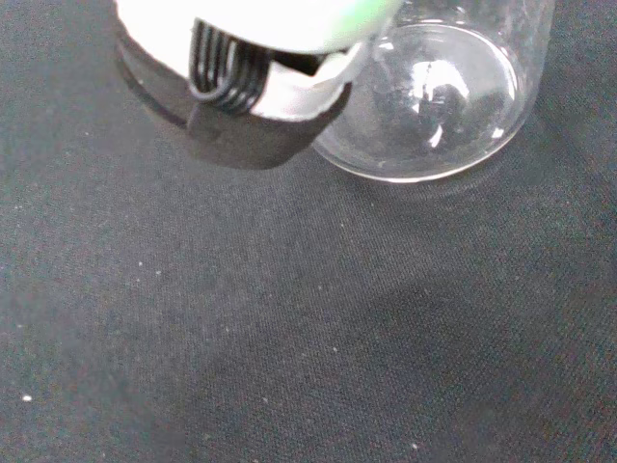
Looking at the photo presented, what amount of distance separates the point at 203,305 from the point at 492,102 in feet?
0.285

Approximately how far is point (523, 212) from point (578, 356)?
3.7cm

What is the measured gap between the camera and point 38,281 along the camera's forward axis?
156mm

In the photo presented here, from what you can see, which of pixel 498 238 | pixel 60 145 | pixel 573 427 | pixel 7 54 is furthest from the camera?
pixel 7 54

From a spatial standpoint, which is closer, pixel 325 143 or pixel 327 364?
pixel 327 364

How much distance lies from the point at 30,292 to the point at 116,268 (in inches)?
0.90

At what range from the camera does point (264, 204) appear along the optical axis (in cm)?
15.8

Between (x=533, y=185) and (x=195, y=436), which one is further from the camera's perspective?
(x=533, y=185)

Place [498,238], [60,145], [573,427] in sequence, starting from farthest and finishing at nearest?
[60,145]
[498,238]
[573,427]

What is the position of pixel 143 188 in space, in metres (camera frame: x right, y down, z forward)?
(-0.048, -0.013, 0.170)

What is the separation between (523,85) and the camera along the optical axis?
0.484 feet

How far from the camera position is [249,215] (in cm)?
15.6

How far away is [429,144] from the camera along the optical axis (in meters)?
0.153

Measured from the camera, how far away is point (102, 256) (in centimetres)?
15.7

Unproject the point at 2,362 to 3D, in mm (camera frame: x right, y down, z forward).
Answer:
(-74, 31, 142)

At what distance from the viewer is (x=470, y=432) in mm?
113

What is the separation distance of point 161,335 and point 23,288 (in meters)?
0.044

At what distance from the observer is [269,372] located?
12.8 cm

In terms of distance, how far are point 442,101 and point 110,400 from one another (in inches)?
4.18

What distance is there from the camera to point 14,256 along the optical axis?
0.163 metres

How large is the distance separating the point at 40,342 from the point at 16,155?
2.96 inches

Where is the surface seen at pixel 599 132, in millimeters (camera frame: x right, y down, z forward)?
(73, -26, 152)

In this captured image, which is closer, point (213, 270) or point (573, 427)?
point (573, 427)
